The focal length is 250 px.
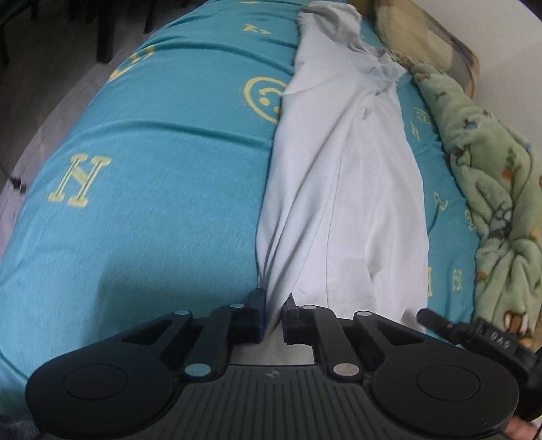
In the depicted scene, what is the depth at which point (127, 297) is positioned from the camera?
140mm

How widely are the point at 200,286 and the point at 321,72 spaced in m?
0.300

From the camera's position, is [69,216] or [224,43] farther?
[224,43]

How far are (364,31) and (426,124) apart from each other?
37.0 cm

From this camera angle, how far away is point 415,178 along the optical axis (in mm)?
314

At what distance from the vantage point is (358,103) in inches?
11.55

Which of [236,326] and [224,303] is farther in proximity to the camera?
[224,303]

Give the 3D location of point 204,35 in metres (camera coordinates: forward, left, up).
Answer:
(0.241, 0.089, 0.259)

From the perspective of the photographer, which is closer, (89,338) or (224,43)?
(89,338)

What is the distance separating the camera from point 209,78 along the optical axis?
226mm

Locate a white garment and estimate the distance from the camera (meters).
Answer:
(342,190), 0.227 meters

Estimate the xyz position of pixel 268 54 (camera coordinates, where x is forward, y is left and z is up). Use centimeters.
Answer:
(27.4, 0.7, 24.2)

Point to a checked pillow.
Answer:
[423,41]

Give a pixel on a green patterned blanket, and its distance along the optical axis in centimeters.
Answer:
[488, 190], 46.5 centimeters

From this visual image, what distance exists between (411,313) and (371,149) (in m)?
0.204

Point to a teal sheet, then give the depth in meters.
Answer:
(163, 176), 0.175 meters

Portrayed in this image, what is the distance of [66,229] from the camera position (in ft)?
0.440

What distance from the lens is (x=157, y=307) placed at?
0.147m

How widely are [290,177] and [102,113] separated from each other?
185 mm

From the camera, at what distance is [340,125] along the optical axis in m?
0.253

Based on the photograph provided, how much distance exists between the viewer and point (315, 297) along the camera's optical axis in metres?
0.175
